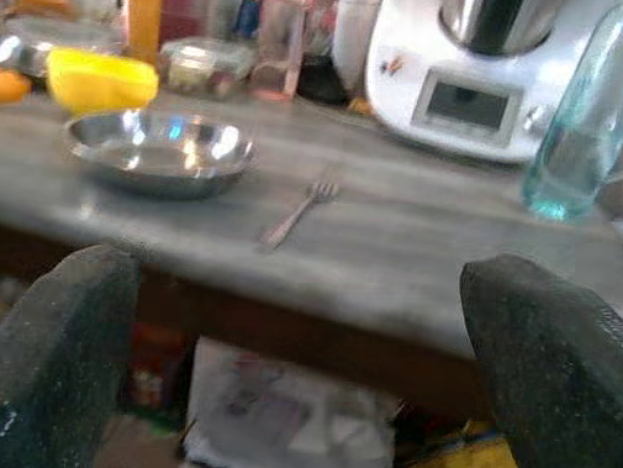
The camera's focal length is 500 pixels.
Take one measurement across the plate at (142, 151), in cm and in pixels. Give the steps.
Actual span ~ 13.6 cm
Endpoints: (68, 142), (247, 164)
Span in pixels = sqrt((247 - 68)**2 + (164 - 142)**2) = 180 px
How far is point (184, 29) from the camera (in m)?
0.82
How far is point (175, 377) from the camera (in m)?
1.06
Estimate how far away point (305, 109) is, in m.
0.76
